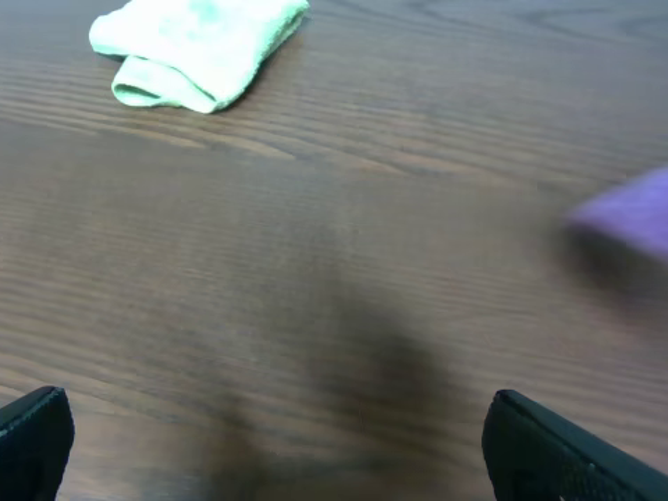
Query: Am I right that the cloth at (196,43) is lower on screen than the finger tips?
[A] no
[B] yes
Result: A
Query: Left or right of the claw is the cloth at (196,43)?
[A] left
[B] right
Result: A
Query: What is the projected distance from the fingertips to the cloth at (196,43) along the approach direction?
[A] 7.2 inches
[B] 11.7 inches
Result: B
